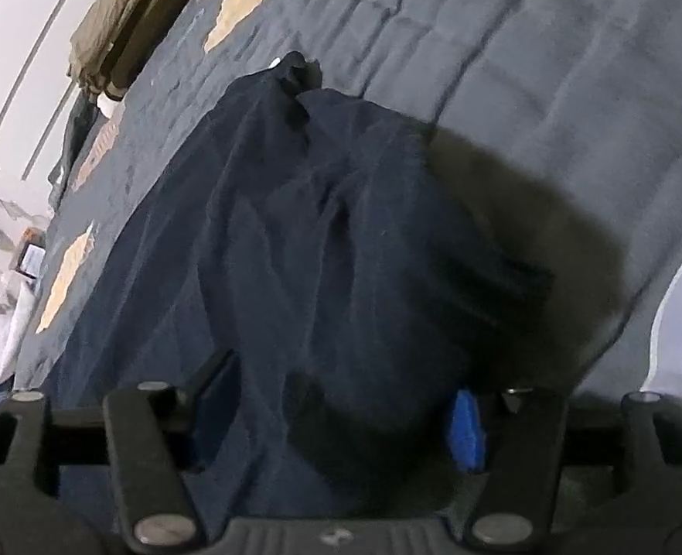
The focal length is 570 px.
Looking through the camera, pixel <90, 175> is about one thousand two hundred four millimetres away.
The distance between the camera and pixel <96, 175> comes out to one thousand one hundred nine millimetres.
The straight-line distance between pixel <497, 100> and pixel <451, 368> is one hundred sixteen millimetres.
Measured from the camera, the closer of pixel <451, 368> and pixel <497, 100> is pixel <451, 368>.
From the lens, pixel <173, 36> is about one thousand seventy-three millimetres away.
Of pixel <666, 353> and pixel <126, 69>, the lower depth value goes to pixel <666, 353>.
Between pixel <96, 175> and pixel <173, 36>, the distance is three hundred thirty millimetres.
